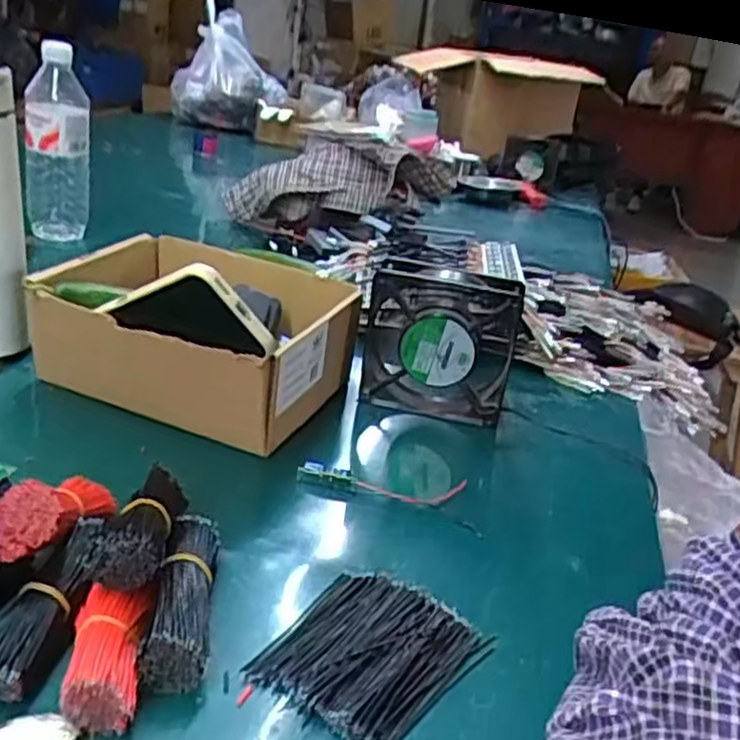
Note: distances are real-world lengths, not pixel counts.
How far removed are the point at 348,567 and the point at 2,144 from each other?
0.396 metres

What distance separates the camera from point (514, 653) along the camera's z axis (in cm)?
40.6

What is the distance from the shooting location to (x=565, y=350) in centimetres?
72.7

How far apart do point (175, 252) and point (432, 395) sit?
267 millimetres

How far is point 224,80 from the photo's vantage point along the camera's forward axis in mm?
1751

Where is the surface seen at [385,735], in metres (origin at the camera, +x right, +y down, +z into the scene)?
(0.007, 0.168, 0.350)

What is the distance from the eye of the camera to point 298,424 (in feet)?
1.911

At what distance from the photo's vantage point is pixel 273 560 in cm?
45.4

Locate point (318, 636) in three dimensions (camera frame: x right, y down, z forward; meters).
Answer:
(-0.026, 0.138, 0.396)

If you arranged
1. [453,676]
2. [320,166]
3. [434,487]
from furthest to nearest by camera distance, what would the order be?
[320,166] → [434,487] → [453,676]

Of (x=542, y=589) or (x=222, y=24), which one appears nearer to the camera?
(x=542, y=589)

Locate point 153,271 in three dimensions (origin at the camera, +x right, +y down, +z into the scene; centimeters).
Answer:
(-19.7, -8.9, 69.0)

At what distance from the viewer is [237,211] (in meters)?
1.084

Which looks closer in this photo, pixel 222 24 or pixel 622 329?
pixel 622 329

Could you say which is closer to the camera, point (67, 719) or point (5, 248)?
point (67, 719)

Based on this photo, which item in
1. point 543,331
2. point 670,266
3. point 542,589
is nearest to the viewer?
point 542,589

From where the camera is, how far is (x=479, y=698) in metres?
0.378

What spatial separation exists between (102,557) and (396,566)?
174mm

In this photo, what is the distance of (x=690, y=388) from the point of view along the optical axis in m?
0.744

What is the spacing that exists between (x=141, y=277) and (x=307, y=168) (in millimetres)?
439

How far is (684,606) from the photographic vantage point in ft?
1.136

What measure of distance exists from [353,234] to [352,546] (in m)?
0.619

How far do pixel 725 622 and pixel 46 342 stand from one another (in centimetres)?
49.1
